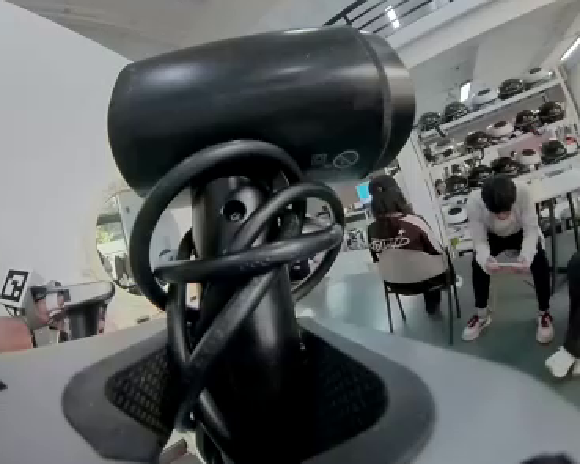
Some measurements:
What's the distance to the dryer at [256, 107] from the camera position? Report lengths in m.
Around 0.090 metres.

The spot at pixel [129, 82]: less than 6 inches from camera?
yes

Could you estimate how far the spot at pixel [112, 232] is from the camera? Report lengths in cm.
It's 98.4 centimetres away.

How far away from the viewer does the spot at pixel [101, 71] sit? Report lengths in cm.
The depth is 97.2 centimetres.

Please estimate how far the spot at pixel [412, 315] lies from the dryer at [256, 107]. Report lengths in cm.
roughly 237.5 centimetres

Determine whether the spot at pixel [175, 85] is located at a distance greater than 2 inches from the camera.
yes

